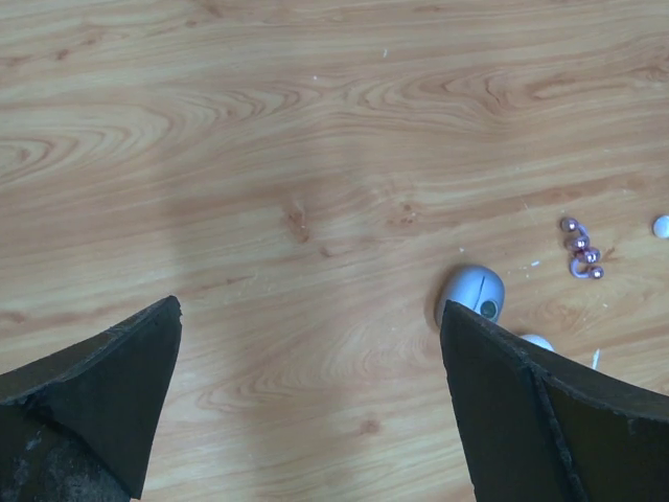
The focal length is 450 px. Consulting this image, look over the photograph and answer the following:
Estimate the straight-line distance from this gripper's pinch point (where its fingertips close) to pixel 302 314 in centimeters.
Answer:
20.3

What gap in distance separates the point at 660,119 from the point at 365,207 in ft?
1.00

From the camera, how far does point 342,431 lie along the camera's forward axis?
1.153 feet

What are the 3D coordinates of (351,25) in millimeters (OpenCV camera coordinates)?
(14, -184, 371)

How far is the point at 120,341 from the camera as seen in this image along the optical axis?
0.330 ft

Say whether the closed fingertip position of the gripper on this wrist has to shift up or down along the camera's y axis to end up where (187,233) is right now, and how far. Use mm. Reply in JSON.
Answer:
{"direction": "up", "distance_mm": 32}

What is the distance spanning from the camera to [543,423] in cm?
8.4

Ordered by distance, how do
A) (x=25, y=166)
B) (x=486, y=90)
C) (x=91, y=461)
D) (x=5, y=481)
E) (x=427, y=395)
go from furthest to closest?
(x=486, y=90)
(x=427, y=395)
(x=25, y=166)
(x=91, y=461)
(x=5, y=481)

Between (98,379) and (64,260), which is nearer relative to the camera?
(98,379)

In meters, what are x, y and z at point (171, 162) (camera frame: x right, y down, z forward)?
(-0.122, -0.066, 0.333)

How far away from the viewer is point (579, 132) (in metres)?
0.42

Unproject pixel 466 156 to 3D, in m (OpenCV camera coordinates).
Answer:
(0.112, -0.080, 0.389)

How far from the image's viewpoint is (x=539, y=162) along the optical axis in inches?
15.95

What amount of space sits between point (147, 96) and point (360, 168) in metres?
0.17

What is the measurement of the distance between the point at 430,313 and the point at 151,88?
0.916 ft

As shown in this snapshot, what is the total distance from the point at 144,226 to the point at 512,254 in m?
0.30

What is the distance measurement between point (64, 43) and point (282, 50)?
0.527 ft

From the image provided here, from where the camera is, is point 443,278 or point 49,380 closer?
point 49,380

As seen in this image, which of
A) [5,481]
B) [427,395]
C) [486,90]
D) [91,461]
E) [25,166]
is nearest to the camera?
[5,481]

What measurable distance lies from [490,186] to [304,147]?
6.42 inches

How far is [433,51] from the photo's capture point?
38.7 cm

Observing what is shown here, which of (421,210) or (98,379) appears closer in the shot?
(98,379)

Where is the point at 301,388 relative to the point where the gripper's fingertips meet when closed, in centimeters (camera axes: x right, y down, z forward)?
(-1.7, 8.7, 19.7)

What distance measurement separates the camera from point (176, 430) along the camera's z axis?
323 millimetres

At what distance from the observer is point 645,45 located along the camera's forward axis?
439mm

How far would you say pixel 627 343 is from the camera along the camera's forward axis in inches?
16.38

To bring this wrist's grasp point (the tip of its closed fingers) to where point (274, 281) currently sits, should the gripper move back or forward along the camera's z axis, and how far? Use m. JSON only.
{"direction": "forward", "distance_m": 0.197}
